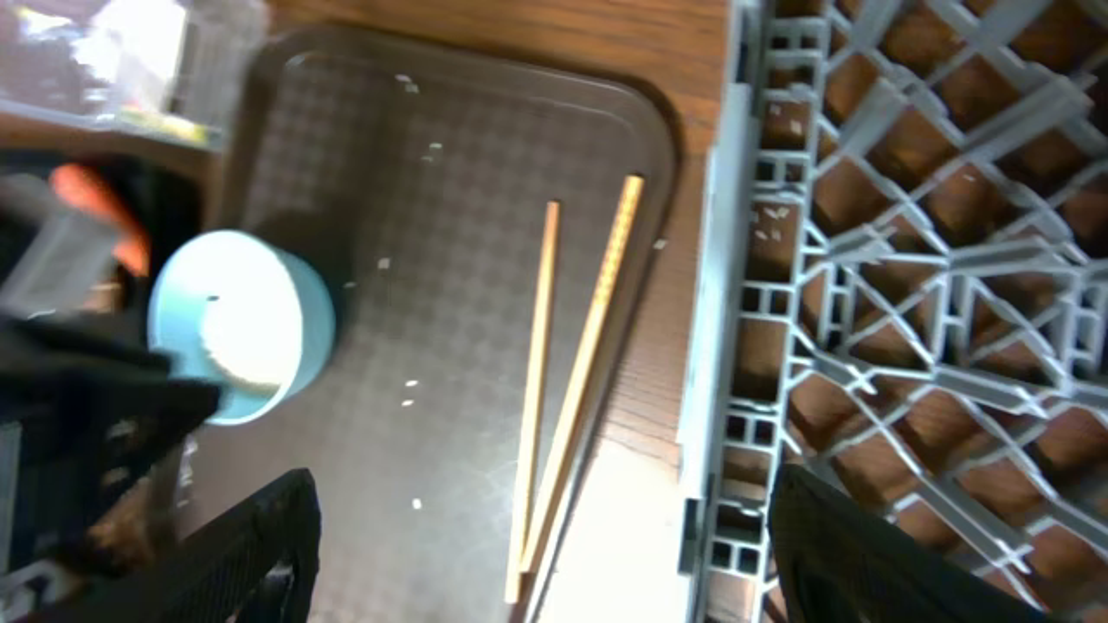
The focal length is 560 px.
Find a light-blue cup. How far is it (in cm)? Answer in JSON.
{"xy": [220, 260], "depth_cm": 36.8}
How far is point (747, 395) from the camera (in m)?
0.297
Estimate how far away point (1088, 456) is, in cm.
25.6
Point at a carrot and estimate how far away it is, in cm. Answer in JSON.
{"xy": [90, 192], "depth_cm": 41.1}
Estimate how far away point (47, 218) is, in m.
0.190
